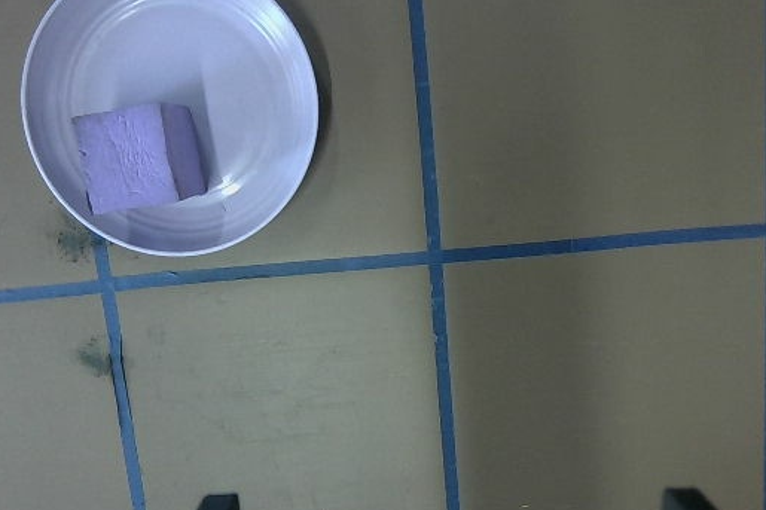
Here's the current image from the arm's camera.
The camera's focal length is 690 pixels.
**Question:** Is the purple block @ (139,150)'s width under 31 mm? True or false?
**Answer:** false

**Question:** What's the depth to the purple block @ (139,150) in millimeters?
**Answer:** 423 mm

